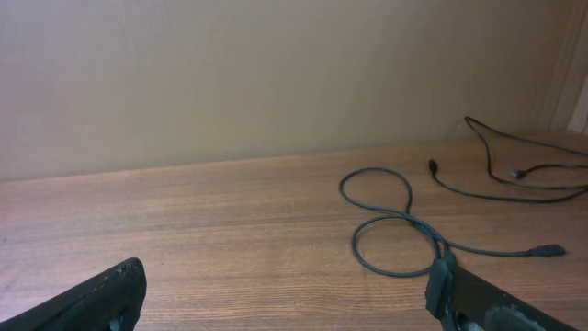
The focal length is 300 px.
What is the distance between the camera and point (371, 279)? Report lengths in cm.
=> Its depth is about 31.9cm.
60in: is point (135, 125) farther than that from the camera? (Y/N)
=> N.
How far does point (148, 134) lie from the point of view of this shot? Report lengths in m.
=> It's 0.635m away.
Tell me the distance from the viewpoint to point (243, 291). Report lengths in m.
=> The depth is 0.323m.
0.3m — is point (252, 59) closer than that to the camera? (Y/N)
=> N.
